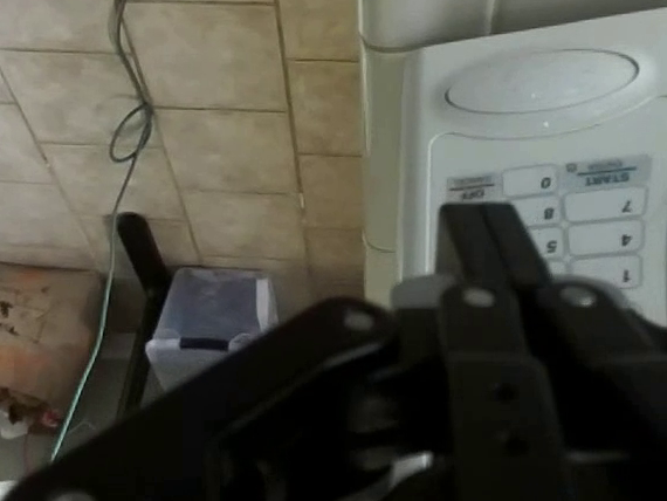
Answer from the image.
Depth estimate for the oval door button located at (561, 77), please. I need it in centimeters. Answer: 29.5 centimeters
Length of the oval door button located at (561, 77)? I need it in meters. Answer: 0.063 meters
